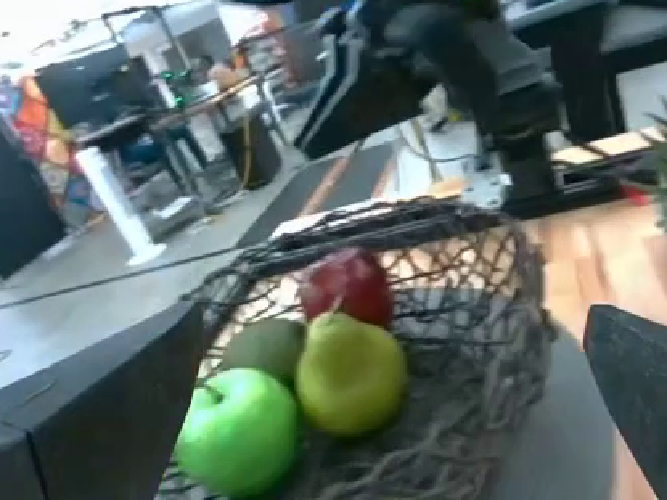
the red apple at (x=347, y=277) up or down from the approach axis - down
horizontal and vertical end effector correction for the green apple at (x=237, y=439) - left 8.1 centimetres, down 17.4 centimetres
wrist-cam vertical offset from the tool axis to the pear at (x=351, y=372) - down 14.5 centimetres
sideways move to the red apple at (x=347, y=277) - left 1.3 centimetres
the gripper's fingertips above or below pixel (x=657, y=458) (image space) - above
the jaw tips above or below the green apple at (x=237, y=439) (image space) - above
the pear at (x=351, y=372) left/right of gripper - left
